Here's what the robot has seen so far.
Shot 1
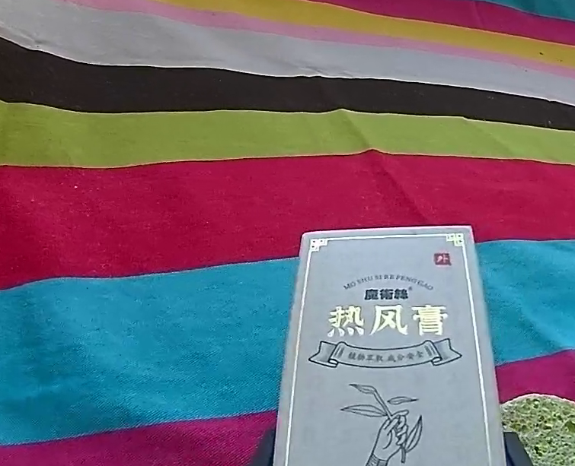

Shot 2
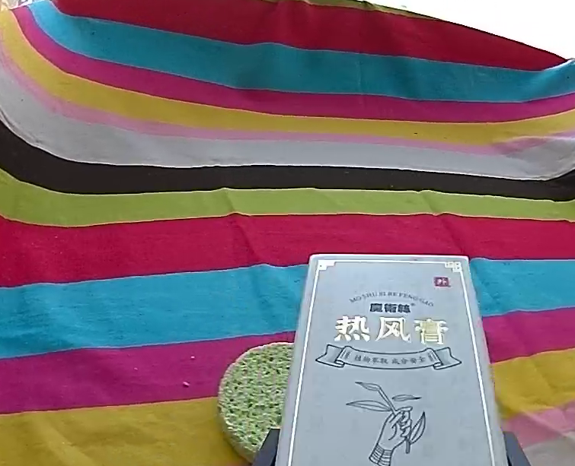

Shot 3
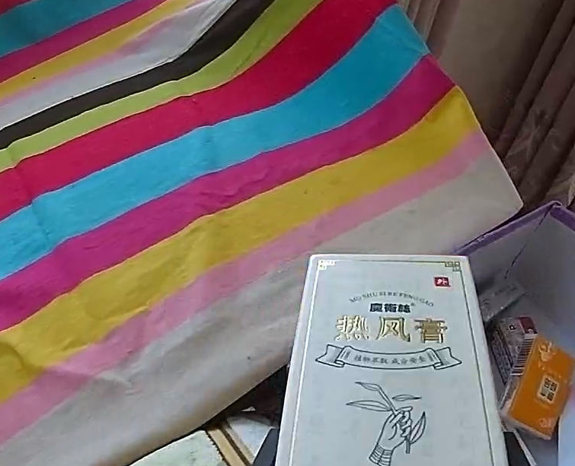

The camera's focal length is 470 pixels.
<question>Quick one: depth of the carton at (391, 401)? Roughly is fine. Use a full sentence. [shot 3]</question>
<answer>Looking through the camera, the carton at (391, 401) is about 0.10 meters away.</answer>
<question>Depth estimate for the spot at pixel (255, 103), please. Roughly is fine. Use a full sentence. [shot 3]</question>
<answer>Seen from the camera, the spot at pixel (255, 103) lies at a depth of 0.45 meters.</answer>
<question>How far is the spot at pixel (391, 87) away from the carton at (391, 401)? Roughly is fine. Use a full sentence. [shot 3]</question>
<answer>The 3D distance between the spot at pixel (391, 87) and the carton at (391, 401) comes to 0.39 meters.</answer>
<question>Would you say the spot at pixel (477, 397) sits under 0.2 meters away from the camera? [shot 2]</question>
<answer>yes</answer>
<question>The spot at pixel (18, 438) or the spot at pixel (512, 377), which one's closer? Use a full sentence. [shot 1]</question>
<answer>Comparing the spot at pixel (512, 377) with the spot at pixel (18, 438), the nearer to the camera is the spot at pixel (18, 438).</answer>
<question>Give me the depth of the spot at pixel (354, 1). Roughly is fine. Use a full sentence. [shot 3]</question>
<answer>From the lens, the spot at pixel (354, 1) is about 0.44 meters away.</answer>
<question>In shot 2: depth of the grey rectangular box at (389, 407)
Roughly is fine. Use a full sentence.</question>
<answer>Seen from the camera, the grey rectangular box at (389, 407) lies at a depth of 0.10 meters.</answer>
